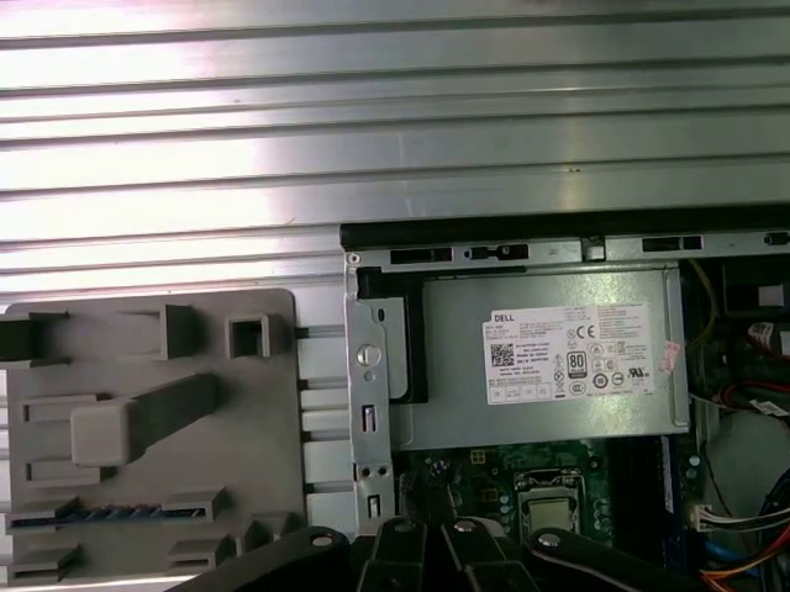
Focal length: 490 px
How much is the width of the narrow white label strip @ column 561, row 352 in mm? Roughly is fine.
42
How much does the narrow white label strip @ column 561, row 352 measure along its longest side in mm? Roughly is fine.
76
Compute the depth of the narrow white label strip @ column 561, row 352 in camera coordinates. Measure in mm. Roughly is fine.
222
